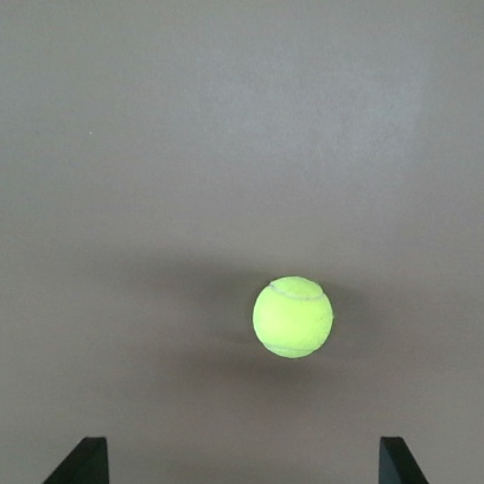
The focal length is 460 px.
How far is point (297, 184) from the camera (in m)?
0.390
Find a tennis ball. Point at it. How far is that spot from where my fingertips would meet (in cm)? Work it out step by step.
Where the fingertips would meet: pixel (245, 444), depth: about 16.4 cm
Tennis ball: pixel (292, 316), depth: about 35.9 cm
Ahead = object depth - fingertip depth = 35.9 - 16.4 = 19.5 cm
Right of the fingertips: about 2.5 cm
Down from the fingertips: about -2.7 cm
Straight-line distance = sqrt(ahead^2 + right^2 + down^2) = sqrt(19.5^2 + 2.5^2 + (-2.7)^2) = 19.8 cm
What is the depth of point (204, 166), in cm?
38.9
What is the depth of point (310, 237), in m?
0.398
